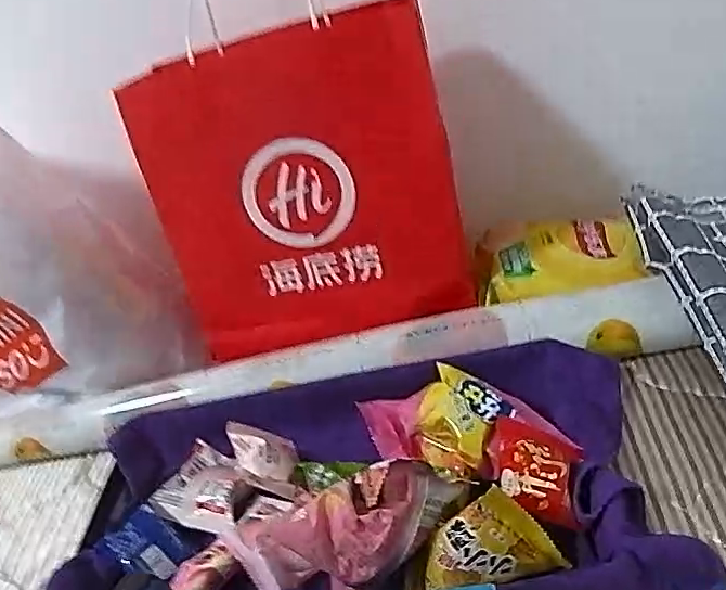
In this image, the yellow packet located at (561,256) is behind the surface at (598,517) by roughly 227 mm.
In this image, the surface at (121,1) is behind the surface at (359,157) by roughly 78 mm.
In this image, the surface at (620,74) is behind the surface at (376,118) by roughly 100 mm.
The direct distance between the surface at (18,514) and the yellow packet located at (561,256) works out to 510 mm.
The surface at (428,223) has a depth from the camera of 489 mm.
